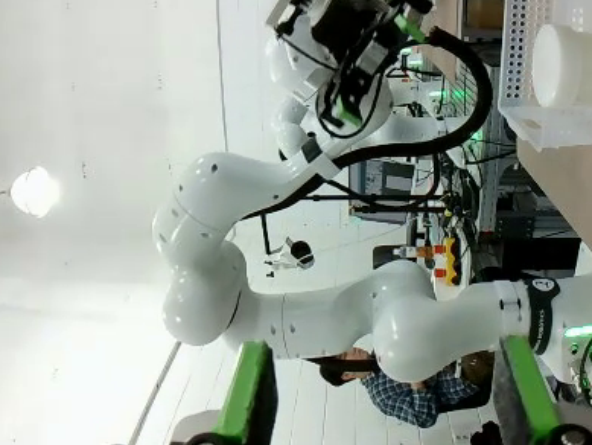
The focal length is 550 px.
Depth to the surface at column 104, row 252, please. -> ~4.77 m
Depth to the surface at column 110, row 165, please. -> ~4.79 m
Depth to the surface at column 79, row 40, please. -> ~4.30 m
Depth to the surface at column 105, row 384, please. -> ~3.31 m
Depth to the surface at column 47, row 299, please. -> ~4.05 m
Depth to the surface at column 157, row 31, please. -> ~4.30 m
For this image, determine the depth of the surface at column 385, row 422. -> ~2.87 m
